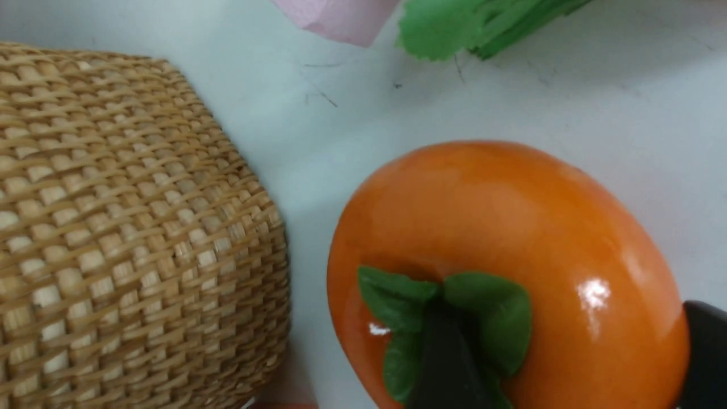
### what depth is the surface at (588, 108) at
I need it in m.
Somewhere near 0.135 m.

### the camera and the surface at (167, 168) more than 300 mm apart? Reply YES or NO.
NO.

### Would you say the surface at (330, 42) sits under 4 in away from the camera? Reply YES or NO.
NO.

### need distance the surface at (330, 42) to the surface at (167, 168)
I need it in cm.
Best guess: 6.9 cm.

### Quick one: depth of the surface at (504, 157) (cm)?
The camera is 10.6 cm from the surface at (504, 157).

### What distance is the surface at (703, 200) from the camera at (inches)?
Estimated at 5.0 in.

